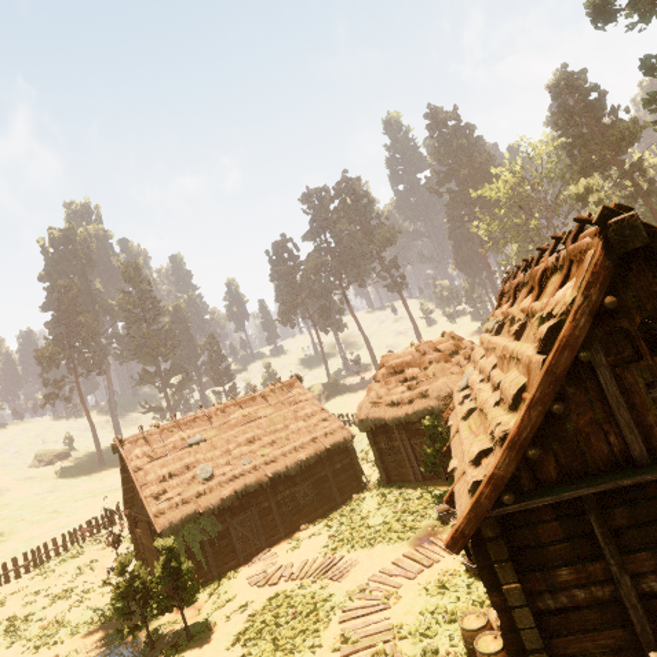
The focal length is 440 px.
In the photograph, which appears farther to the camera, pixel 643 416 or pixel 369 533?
pixel 369 533

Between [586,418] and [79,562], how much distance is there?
107 ft

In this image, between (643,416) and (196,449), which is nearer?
(643,416)

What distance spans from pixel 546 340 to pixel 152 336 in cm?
7358

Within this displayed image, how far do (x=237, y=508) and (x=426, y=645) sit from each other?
14.6m

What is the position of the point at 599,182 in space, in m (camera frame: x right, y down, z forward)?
(25.75, -14.07, 42.62)

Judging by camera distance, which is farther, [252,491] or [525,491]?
[252,491]

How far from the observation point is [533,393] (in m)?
8.05

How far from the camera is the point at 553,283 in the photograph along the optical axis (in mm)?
10296

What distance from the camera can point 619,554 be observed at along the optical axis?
7.91 metres

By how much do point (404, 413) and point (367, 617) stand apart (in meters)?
10.2

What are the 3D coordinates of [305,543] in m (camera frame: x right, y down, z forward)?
(-1.20, 10.12, 21.70)

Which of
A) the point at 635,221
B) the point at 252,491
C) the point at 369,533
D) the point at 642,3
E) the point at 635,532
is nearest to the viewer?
the point at 635,221

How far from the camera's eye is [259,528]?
2399 centimetres

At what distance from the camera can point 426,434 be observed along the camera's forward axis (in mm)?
22381

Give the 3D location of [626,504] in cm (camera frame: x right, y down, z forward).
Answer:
(499, 294, 796)

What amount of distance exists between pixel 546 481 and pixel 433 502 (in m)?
12.4

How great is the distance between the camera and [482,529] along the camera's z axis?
27.3ft

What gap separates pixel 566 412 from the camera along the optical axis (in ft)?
27.7

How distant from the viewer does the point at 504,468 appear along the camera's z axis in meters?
8.19

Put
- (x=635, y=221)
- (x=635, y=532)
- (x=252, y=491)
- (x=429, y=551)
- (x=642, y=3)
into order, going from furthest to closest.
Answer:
(x=642, y=3) → (x=252, y=491) → (x=429, y=551) → (x=635, y=532) → (x=635, y=221)

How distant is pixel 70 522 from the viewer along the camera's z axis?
1581 inches

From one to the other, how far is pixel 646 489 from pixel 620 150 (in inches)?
1781
